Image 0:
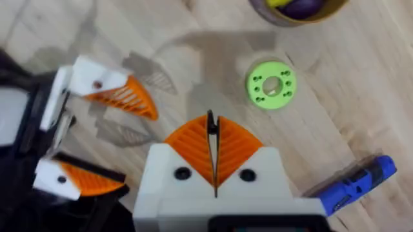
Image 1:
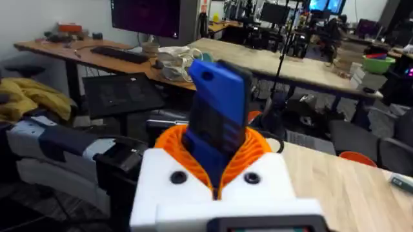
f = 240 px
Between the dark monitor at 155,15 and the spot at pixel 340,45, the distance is 1874 mm.
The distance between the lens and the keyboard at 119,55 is 1676 mm.
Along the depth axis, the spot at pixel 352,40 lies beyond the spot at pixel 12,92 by 1175 mm.
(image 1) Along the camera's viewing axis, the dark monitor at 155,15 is 1745 mm out.
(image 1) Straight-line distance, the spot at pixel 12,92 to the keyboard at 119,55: 673 mm.
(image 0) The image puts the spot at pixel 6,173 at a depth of 245 mm.
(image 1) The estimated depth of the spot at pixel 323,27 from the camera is 4936 mm.
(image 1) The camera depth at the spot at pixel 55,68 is 1944 mm.
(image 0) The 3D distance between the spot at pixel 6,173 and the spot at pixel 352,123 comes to 554 mm.
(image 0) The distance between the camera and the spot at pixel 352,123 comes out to 478 mm.
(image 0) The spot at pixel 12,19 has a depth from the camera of 386 mm.
